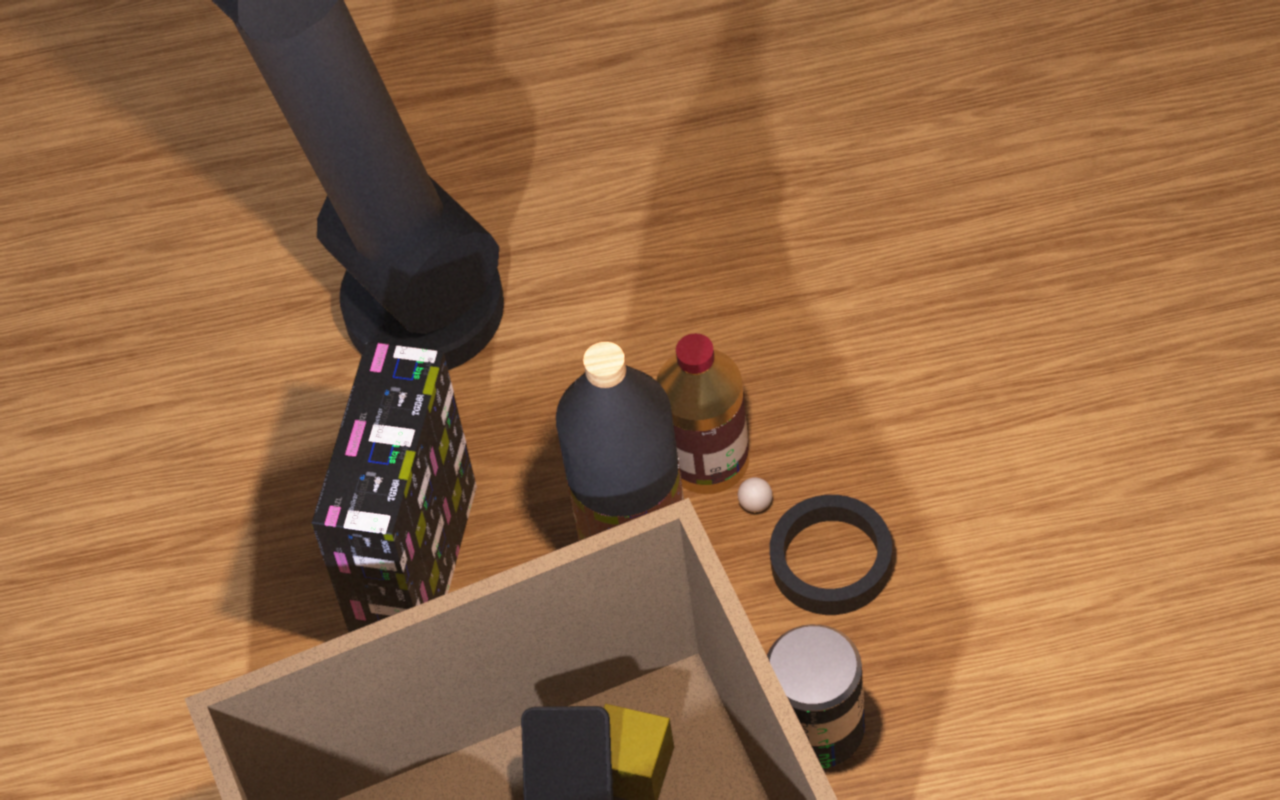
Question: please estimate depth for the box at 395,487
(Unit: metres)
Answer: Roughly 2.43 m.

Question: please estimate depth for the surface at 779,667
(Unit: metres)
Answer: Roughly 2.43 m.

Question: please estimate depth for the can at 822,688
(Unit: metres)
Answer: Roughly 2.42 m.

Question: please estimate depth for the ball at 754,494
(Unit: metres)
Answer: Roughly 2.61 m.

